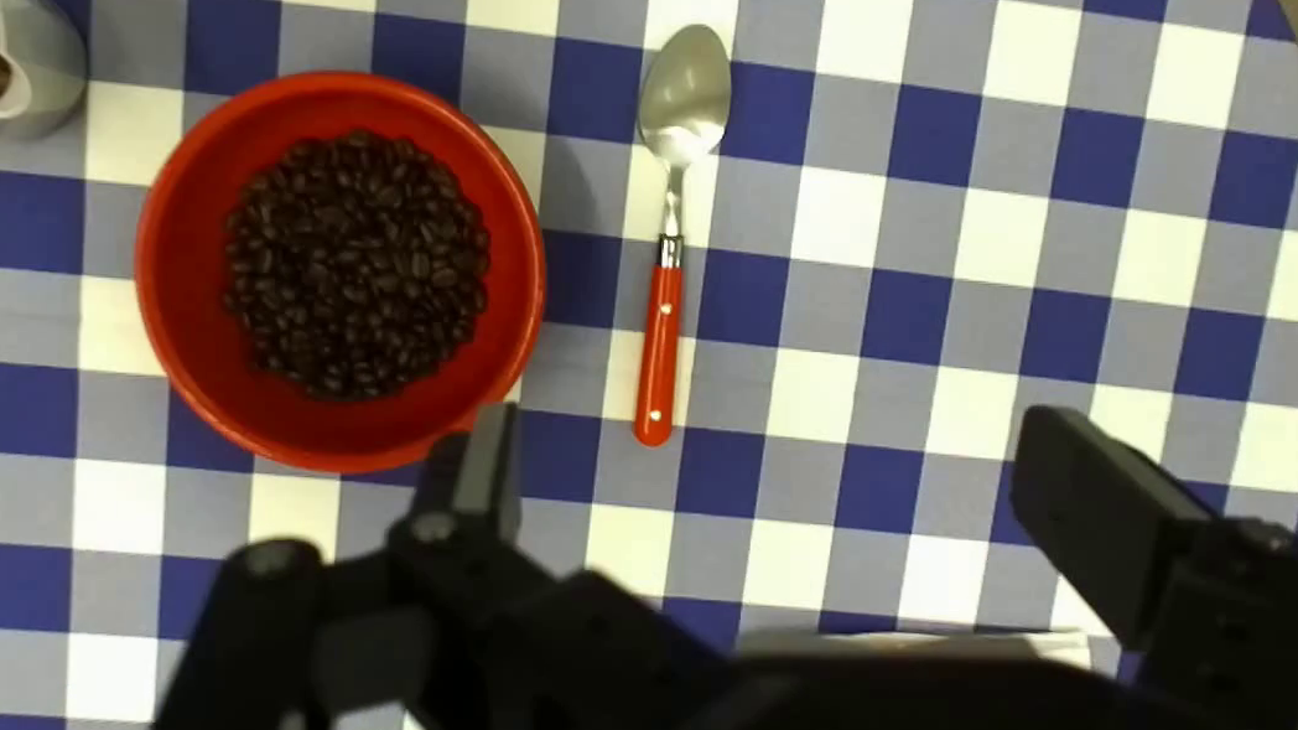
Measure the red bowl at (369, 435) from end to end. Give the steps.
Actual size ~ 16.1 cm
Edge pixels: (135, 272), (544, 272)
Size in the image = 544 - 135 = 409 px
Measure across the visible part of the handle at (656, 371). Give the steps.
Actual size ~ 9.8 cm
Edge pixels: (651, 445), (668, 235)
Size in the image = sqrt((668 - 651)**2 + (445 - 235)**2) = 211 px
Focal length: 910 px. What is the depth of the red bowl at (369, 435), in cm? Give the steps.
Distance from the camera = focal length * actual size / size in the image = 910 * 16.1 / 409 = 35.8 cm
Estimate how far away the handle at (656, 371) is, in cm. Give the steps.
Distance from the camera = focal length * actual size / size in the image = 910 * 9.8 / 211 = 42.3 cm
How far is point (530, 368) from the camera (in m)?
0.429
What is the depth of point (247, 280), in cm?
39.8
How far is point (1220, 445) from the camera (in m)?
0.457
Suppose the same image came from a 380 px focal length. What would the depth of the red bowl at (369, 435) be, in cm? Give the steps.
Distance from the camera = focal length * actual size / size in the image = 380 * 16.1 / 409 = 15.0 cm
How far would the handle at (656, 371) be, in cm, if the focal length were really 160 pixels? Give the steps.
Distance from the camera = focal length * actual size / size in the image = 160 * 9.8 / 211 = 7.4 cm
